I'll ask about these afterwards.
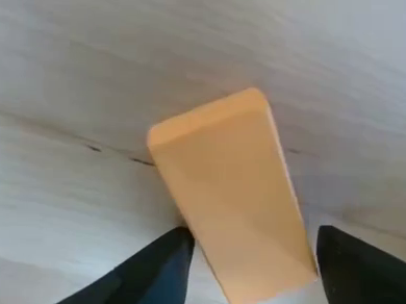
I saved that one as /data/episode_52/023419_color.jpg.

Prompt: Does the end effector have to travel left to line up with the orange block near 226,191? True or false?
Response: true

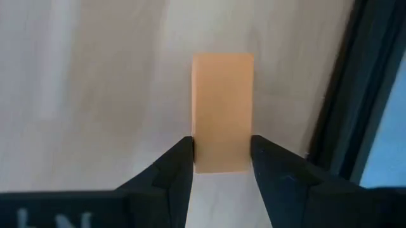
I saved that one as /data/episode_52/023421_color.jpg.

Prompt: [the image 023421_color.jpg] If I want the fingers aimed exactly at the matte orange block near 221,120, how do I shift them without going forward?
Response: 1 mm to the left and 19 mm up

